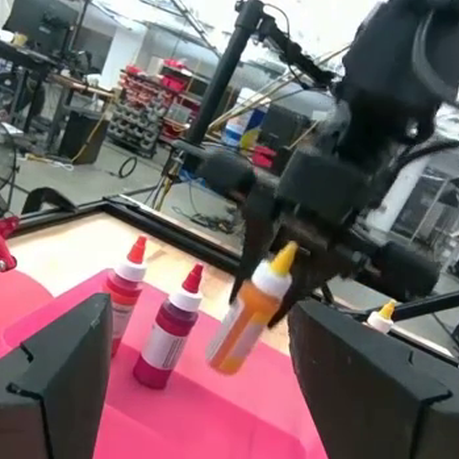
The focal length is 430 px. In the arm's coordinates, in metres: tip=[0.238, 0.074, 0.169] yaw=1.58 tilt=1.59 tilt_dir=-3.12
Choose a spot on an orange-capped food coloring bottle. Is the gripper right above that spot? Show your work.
Orange-capped food coloring bottle: at (253, 311)
Where the gripper would land: below the image
Error right in the image ≈ 0.090 m
Error up in the image ≈ 0.195 m
Image right, in the arm's axes = (cos(yaw), sin(yaw)) = (cos(1.58), sin(1.58)) = (-0.009, 1.000)
Image up, in the arm's axes = (-sin(yaw), cos(yaw)) = (-1.000, -0.009)
Move = error right * image right + error up * image up = 0.090 * (-0.009, 1.000) + 0.195 * (-1.000, -0.009) = (-0.196, 0.088) m
Goal = tip + move = (0.238, 0.074) + (-0.196, 0.088) = (0.042, 0.162) m
Distance to move = sqrt((-0.196)^2 + 0.088^2) = 0.215 m
Lined up (within 0.02 m)? 0.215 >= 0.02, so no
